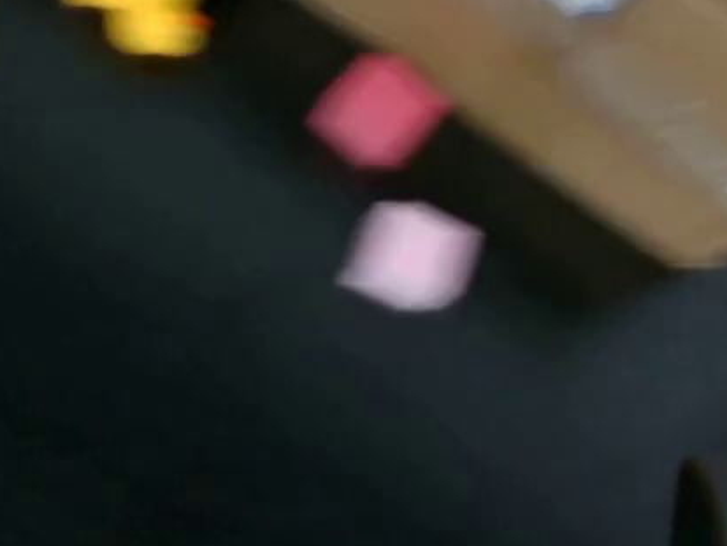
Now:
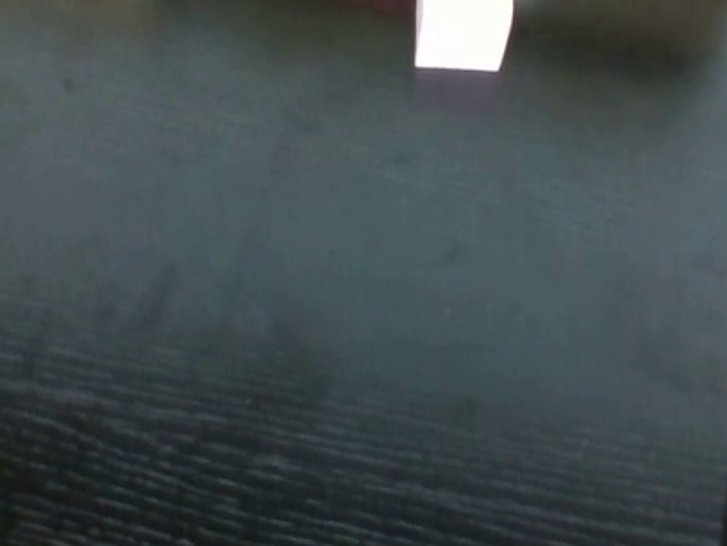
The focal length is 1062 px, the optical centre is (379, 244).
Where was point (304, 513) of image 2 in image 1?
out of view
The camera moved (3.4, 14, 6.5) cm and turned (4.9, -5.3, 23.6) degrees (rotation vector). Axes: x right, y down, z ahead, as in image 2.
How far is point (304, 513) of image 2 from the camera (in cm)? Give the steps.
In image 1: out of view, so can't triangulate
Depth ≈ 36.7 cm
